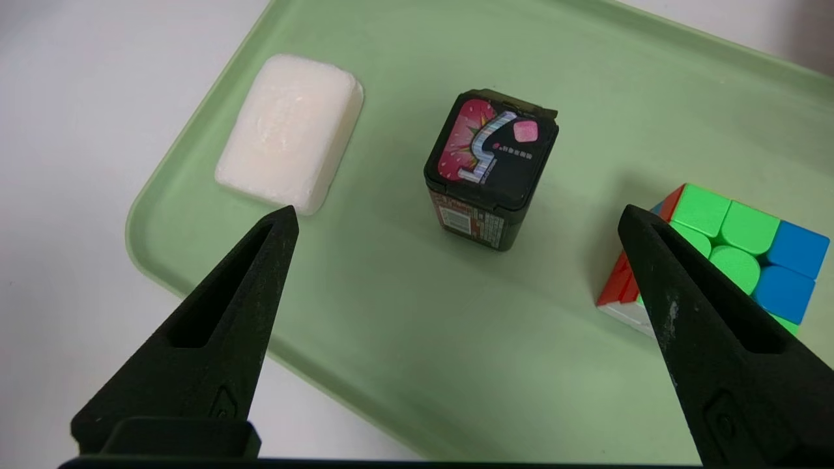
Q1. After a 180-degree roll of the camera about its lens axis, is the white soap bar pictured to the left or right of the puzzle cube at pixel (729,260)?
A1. right

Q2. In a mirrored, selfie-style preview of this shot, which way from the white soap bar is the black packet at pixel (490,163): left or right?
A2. left

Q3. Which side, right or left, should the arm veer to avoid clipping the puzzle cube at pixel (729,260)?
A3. left

